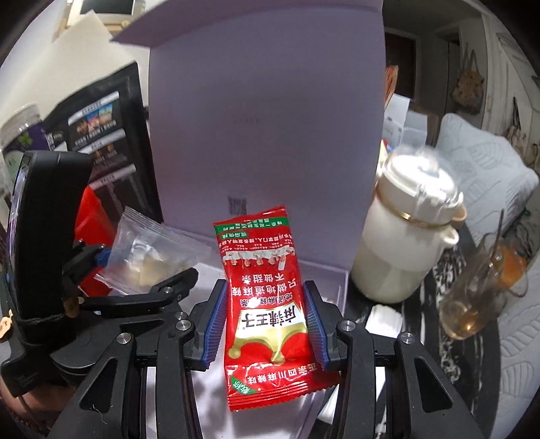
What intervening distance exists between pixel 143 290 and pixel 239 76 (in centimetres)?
18.1

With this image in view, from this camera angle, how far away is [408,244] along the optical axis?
0.453 feet

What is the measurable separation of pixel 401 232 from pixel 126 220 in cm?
22.9

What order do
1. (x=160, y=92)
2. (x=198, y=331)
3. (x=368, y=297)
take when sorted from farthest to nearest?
(x=368, y=297), (x=160, y=92), (x=198, y=331)

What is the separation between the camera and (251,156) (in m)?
0.156

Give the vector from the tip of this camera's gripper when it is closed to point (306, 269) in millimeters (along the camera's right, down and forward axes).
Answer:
(37, 1, 62)

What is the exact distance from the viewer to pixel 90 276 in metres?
0.158

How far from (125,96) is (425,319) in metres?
0.443

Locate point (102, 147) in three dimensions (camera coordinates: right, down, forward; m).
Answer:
(-0.199, -0.101, 0.179)

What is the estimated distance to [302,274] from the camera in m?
0.197

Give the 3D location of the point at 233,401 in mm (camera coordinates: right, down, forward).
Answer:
(-15, 80, 72)

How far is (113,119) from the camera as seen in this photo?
0.560ft

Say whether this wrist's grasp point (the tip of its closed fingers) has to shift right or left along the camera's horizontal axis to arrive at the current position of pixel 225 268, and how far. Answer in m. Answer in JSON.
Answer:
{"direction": "left", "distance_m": 0.025}

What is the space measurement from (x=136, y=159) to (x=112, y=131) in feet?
0.167

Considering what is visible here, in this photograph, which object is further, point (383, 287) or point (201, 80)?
point (383, 287)

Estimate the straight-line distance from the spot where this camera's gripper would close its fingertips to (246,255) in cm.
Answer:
2.5

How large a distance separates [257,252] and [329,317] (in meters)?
0.060

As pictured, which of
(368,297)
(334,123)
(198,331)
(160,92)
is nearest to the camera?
(198,331)

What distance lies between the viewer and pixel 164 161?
191 mm

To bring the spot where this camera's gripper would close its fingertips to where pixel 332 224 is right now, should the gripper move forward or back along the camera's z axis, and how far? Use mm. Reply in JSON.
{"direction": "forward", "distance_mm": 30}

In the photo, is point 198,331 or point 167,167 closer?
point 198,331

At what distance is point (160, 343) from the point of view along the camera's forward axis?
2.43 inches

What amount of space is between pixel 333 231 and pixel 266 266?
71 mm

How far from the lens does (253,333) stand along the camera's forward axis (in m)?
0.101

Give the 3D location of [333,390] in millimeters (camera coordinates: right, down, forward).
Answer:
(58, 138, 133)

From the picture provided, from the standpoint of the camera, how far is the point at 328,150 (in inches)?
5.21

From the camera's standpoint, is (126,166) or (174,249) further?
(126,166)
